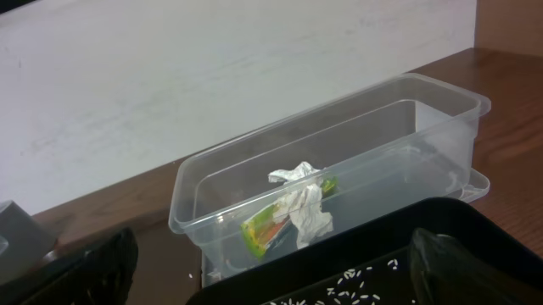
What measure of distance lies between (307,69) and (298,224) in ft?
1.31

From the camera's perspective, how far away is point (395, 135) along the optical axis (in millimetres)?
386

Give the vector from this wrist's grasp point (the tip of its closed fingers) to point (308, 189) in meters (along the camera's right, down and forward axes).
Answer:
(0.037, 0.001, 0.163)

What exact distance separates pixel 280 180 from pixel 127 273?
0.26 meters

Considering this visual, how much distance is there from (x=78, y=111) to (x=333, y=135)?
1.682 feet

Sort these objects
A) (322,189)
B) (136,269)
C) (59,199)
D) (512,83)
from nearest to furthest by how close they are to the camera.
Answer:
(322,189) → (136,269) → (512,83) → (59,199)

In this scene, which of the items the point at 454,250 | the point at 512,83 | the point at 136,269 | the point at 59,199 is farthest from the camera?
the point at 59,199

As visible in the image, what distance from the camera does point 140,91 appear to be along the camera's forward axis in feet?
1.83

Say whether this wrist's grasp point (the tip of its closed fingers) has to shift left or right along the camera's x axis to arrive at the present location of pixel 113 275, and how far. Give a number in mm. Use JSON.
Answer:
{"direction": "left", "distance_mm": 47}

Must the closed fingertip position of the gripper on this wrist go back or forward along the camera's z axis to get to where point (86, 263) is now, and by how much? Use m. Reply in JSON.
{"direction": "back", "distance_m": 0.024}

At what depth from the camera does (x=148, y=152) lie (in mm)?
611

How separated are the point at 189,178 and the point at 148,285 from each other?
0.14 meters

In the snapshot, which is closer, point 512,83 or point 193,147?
point 512,83

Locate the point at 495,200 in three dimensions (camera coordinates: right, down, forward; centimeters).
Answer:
(23.0, 5.0, 27.7)

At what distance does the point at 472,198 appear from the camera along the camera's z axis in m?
0.28

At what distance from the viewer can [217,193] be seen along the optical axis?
1.203 ft

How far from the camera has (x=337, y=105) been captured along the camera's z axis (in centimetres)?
35.7

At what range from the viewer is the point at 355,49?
23.08 inches

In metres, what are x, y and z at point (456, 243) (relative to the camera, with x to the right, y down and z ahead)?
(0.171, 0.084, 0.249)

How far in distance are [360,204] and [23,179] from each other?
704 mm

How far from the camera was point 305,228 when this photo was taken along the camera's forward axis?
0.28 metres

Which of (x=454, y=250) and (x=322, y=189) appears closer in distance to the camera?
(x=454, y=250)

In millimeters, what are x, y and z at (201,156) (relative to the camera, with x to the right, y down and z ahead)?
(-85, 6, 346)

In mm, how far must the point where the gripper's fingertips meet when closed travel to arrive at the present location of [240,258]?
212

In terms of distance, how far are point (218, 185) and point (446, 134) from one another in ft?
0.87

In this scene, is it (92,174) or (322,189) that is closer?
(322,189)

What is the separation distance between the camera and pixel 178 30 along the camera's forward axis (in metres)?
0.52
